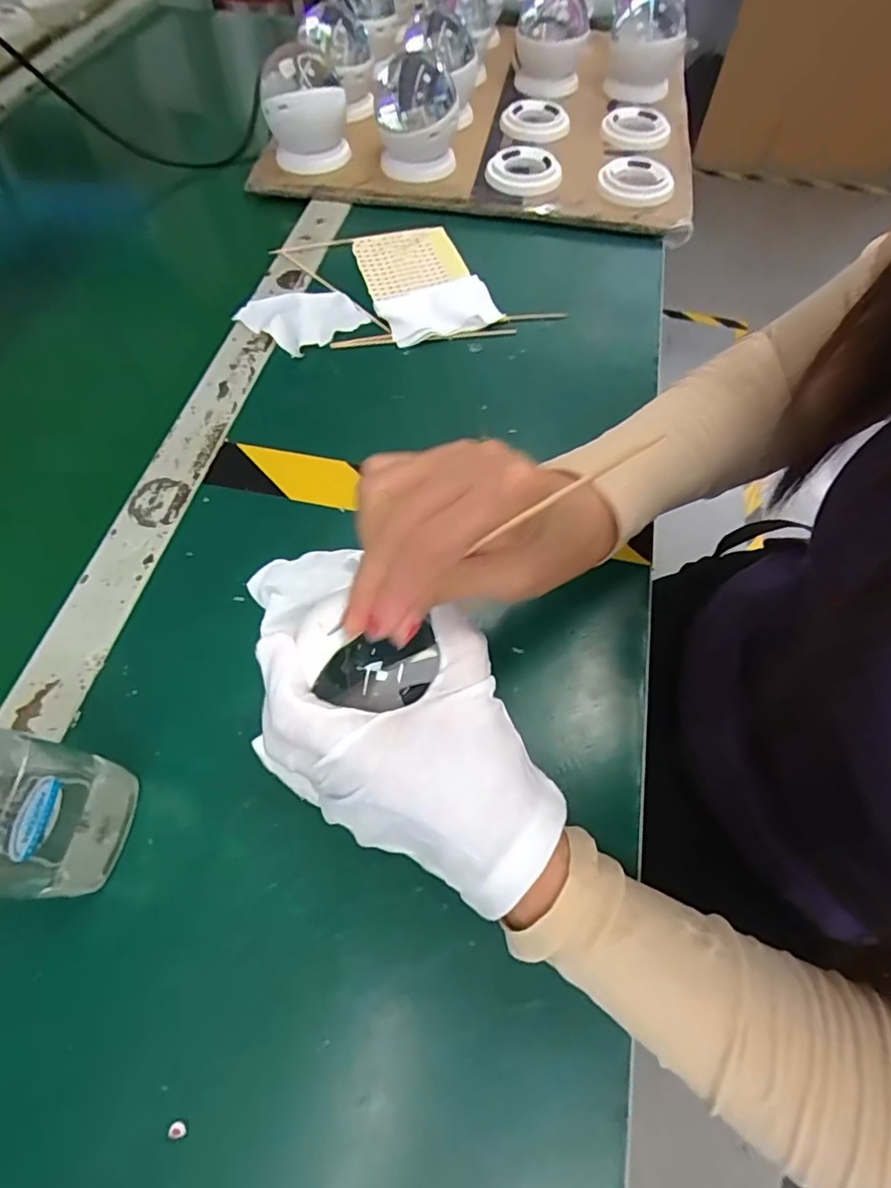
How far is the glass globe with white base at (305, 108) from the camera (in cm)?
51.2
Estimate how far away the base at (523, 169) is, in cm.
53.2
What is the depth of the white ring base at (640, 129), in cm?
57.9
